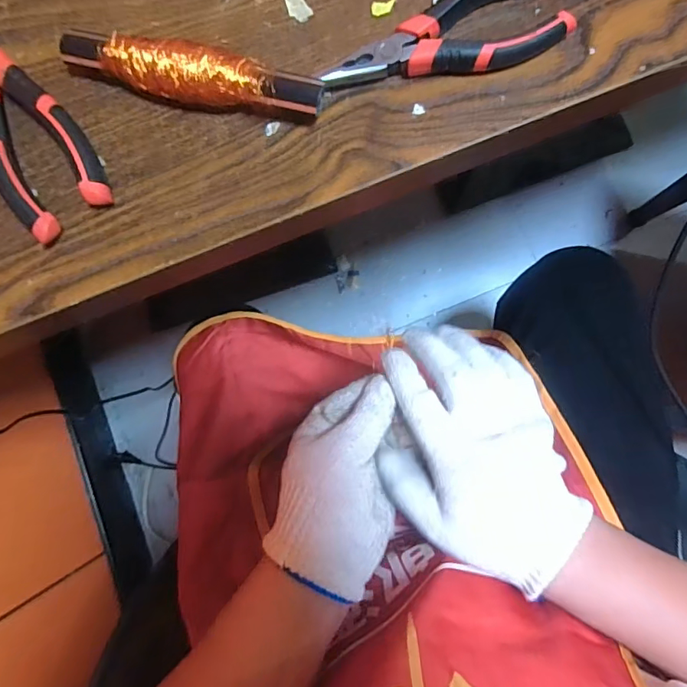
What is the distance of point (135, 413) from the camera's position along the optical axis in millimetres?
1112

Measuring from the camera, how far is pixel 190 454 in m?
0.539

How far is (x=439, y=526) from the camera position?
1.083 ft

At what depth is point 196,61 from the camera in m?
0.260

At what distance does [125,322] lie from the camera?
3.641 ft

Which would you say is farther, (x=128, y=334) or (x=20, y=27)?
(x=128, y=334)

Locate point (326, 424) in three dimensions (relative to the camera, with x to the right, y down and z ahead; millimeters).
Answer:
(-11, 56, 352)

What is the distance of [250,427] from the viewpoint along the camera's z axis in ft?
1.711

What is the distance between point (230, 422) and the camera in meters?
0.523

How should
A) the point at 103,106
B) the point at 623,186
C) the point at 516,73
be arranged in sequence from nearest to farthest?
the point at 516,73
the point at 103,106
the point at 623,186

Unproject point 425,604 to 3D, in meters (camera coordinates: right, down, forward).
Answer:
(0.051, 0.156, 0.303)

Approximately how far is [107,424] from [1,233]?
83.9 cm

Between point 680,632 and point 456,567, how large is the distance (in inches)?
5.44

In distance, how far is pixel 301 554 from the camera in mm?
302

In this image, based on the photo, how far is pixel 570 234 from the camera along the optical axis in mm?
948

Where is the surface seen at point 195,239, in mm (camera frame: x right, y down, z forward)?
(-85, -62, 284)

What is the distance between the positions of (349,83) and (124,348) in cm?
98.4

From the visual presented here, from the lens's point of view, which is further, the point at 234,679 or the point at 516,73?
the point at 234,679

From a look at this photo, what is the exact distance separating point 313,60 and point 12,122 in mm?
182

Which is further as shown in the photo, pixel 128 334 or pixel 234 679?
pixel 128 334

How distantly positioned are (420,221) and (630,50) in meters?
0.741

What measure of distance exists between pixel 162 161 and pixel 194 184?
0.079ft

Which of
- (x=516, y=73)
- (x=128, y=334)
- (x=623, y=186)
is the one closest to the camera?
(x=516, y=73)
